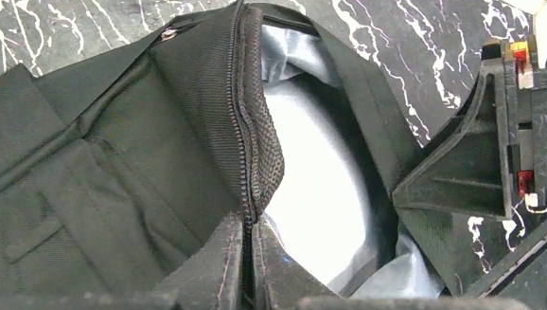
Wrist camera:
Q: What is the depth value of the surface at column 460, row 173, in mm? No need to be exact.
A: About 282 millimetres from the camera.
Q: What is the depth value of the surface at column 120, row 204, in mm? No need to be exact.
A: About 278 millimetres from the camera.
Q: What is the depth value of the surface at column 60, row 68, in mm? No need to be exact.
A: About 294 millimetres from the camera.
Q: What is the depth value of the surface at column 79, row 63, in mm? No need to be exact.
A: About 291 millimetres from the camera.
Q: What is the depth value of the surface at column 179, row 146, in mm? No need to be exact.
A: About 301 millimetres from the camera.
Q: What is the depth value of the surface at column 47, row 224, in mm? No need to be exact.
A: About 265 millimetres from the camera.
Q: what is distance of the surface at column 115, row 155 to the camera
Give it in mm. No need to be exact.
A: Close to 289 millimetres.
